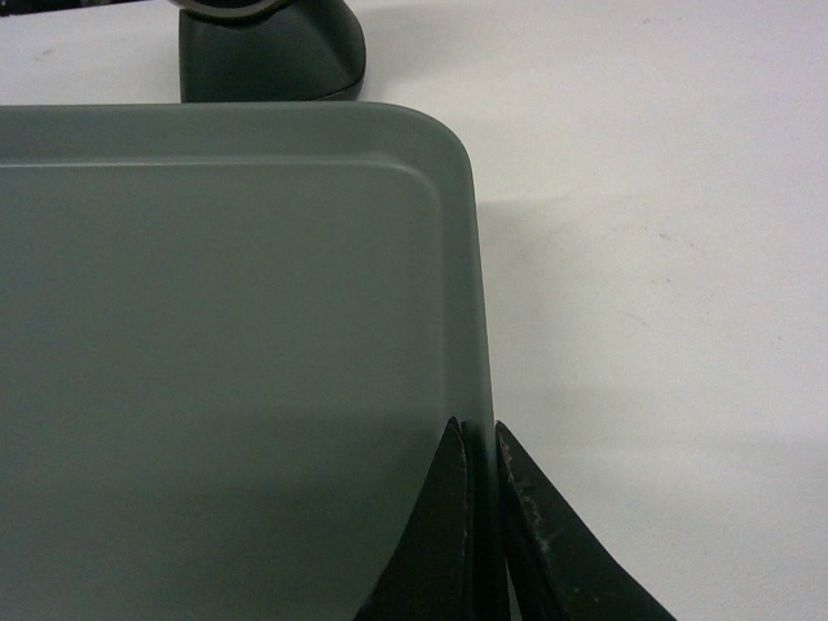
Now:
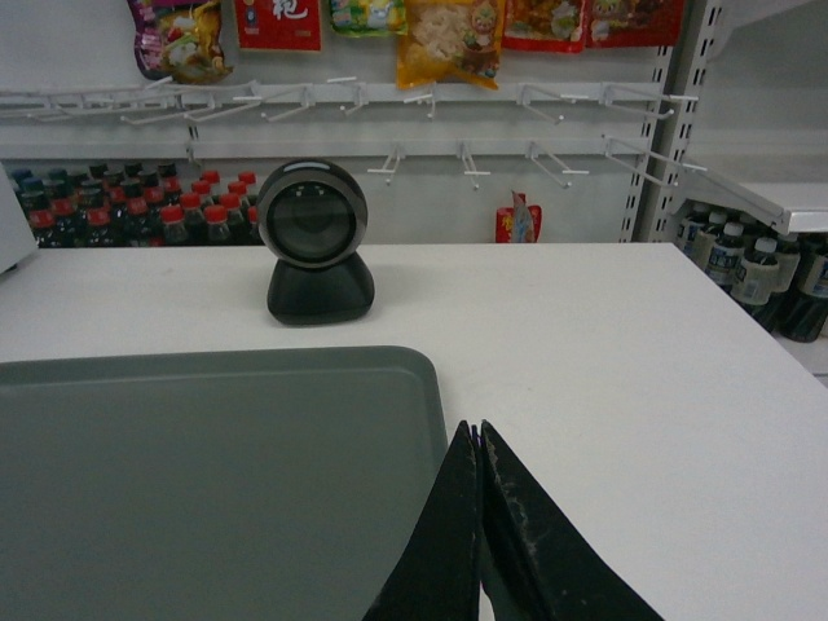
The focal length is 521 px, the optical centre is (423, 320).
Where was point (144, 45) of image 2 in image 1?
out of view
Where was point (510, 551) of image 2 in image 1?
on the gripper
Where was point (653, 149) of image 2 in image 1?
out of view
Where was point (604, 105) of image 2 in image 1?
out of view
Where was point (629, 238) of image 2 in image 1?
out of view
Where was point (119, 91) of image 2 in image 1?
out of view
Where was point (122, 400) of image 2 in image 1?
out of view
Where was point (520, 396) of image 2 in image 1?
[646, 251]
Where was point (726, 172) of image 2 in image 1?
out of view
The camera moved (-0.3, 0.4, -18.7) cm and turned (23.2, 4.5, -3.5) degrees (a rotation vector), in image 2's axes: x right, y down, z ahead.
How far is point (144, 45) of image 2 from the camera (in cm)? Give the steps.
Same point in image 1: out of view, so can't triangulate
Depth ≈ 89.9 cm
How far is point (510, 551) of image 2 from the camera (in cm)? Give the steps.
Same point in image 1: it moves with the camera, so can't triangulate
Depth ≈ 7.5 cm
